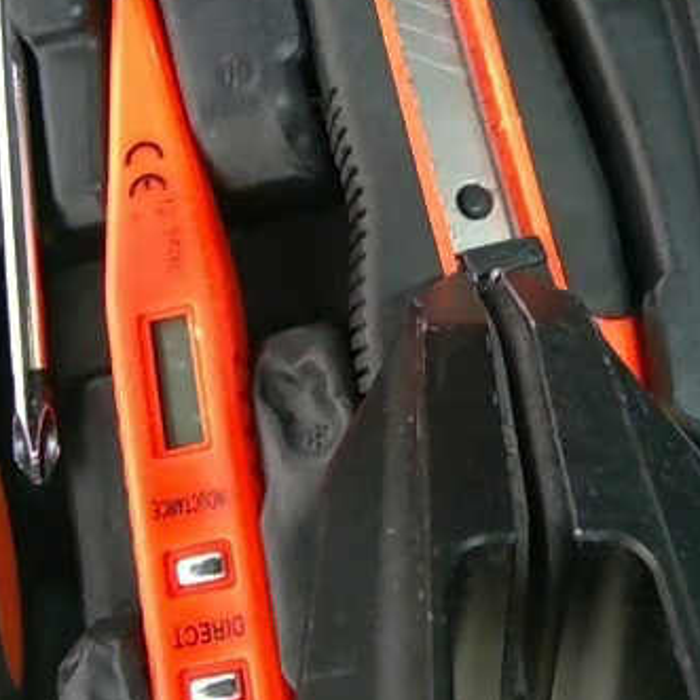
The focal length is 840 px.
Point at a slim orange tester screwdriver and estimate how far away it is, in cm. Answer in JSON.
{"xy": [166, 362], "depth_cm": 10.8}
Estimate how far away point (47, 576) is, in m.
0.115
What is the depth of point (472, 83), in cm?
11.5
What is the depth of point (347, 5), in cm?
11.3
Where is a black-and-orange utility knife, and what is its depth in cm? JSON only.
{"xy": [428, 45], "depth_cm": 11.6}
